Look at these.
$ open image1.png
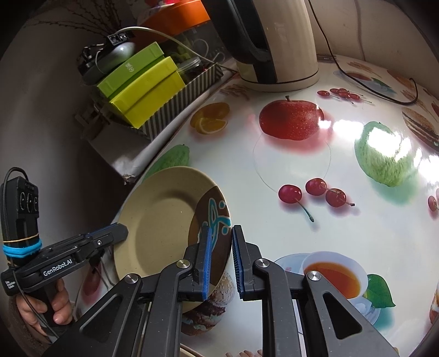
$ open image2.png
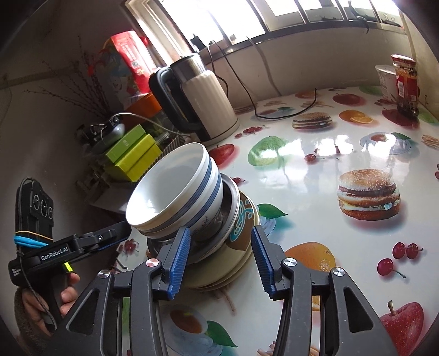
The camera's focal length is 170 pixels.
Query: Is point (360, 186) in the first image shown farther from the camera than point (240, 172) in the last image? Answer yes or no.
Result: No.
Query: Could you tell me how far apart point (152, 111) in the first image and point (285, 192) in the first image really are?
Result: 29.0 cm.
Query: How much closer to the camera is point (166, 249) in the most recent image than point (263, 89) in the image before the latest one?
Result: 13.1 cm.
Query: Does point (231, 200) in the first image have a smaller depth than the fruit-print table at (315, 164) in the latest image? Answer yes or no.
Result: Yes.
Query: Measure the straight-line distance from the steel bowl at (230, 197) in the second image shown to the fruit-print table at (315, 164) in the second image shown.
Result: 15.1 cm.
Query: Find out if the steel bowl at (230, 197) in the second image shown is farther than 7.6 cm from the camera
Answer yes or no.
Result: Yes.
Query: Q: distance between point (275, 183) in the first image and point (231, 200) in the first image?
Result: 4.4 cm.
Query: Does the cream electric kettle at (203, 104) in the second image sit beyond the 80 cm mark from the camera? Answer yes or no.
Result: No.
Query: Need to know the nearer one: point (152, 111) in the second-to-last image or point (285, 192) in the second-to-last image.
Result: Point (285, 192) in the second-to-last image.
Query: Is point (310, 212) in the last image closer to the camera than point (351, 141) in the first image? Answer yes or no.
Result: No.
